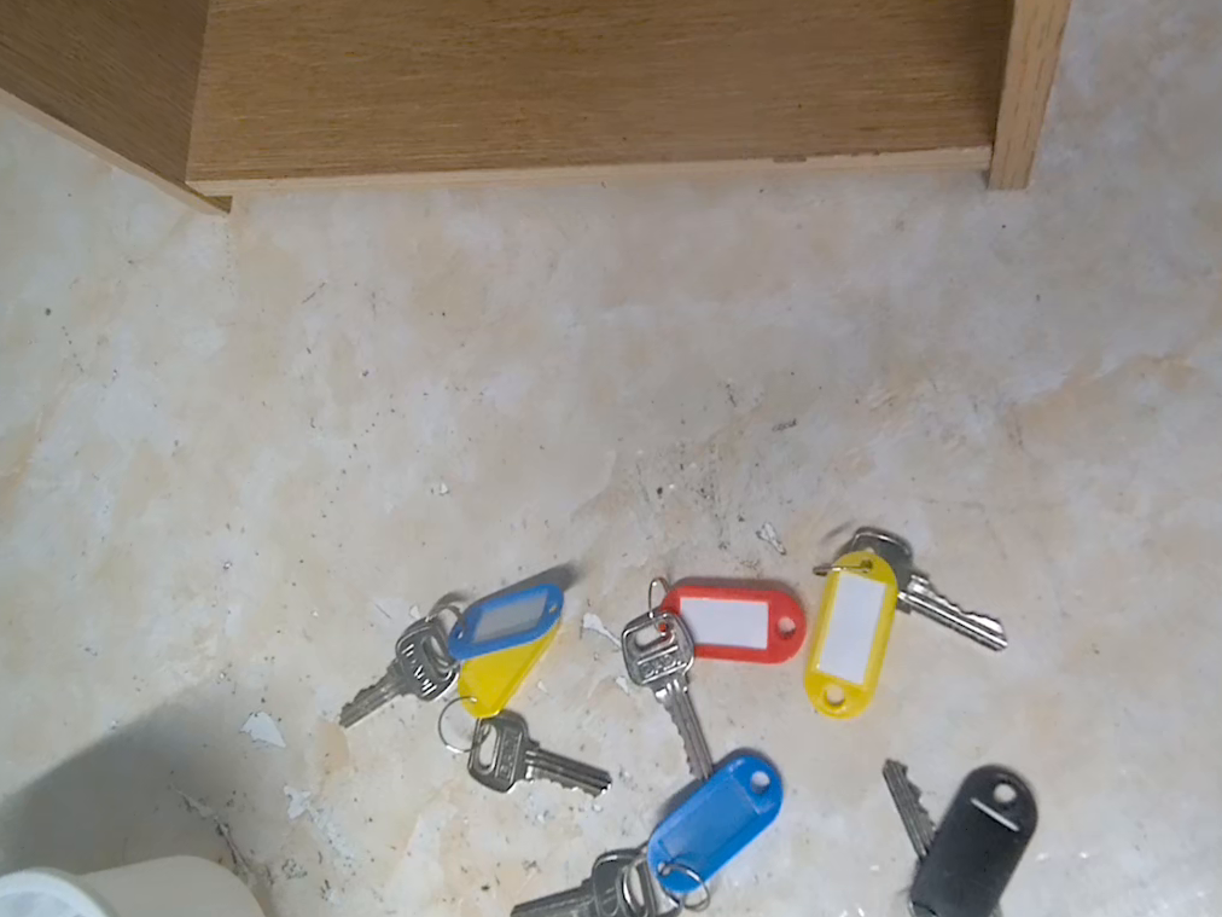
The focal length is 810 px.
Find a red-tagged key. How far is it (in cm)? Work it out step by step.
Position in the image: (745, 620)
Endpoints: (681, 618), (806, 625)
Apparent size = √((806 − 681)² + (625 − 618)²) = 125 px
Real size ≈ 4.0 cm
Distance = focal length × real size ÷ apparent size = 810 × 4.0 ÷ 125 = 25.9 cm
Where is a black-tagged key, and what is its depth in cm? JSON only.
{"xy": [987, 831], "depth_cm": 23.7}
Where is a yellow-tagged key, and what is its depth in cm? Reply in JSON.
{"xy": [857, 599], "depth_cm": 25.1}
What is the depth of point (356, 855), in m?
0.300
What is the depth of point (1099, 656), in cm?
23.5
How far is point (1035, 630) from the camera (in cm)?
24.0
